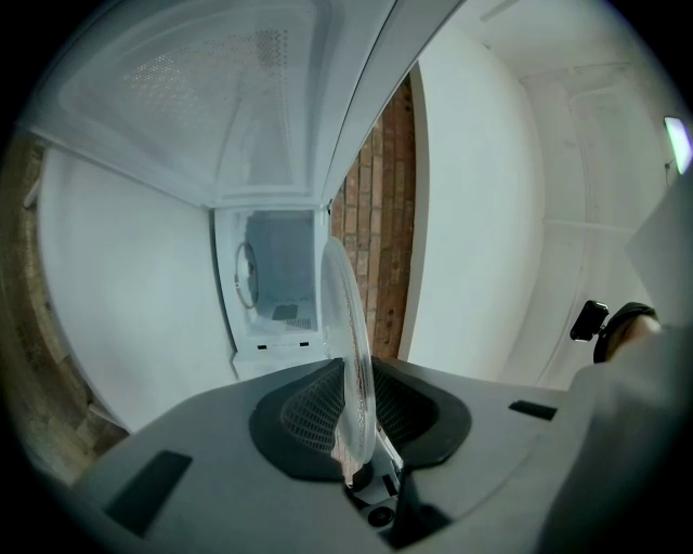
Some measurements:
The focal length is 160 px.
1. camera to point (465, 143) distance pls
Roughly 57.8cm.
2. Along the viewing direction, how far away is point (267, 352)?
Roughly 33.4cm.
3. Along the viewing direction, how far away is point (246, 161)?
Roughly 16.3cm.
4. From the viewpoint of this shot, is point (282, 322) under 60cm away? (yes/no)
Yes.
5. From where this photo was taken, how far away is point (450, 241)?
Roughly 65.9cm.
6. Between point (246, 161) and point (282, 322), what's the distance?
Roughly 34.8cm.
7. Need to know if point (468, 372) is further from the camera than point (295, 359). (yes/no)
Yes.
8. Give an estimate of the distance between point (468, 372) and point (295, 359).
Roughly 133.8cm.
